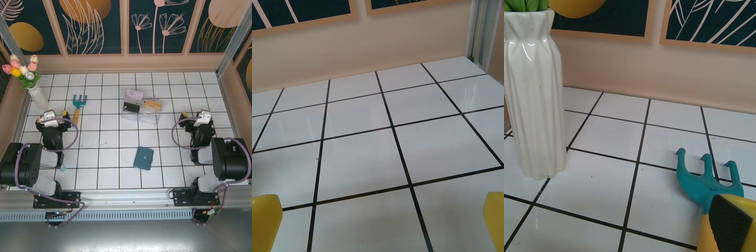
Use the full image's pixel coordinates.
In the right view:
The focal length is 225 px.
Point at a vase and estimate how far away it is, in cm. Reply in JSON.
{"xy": [534, 93], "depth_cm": 20.7}
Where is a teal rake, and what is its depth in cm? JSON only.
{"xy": [708, 178], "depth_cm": 24.9}
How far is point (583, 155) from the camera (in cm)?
30.9
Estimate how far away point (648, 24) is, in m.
0.431
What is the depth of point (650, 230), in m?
0.218
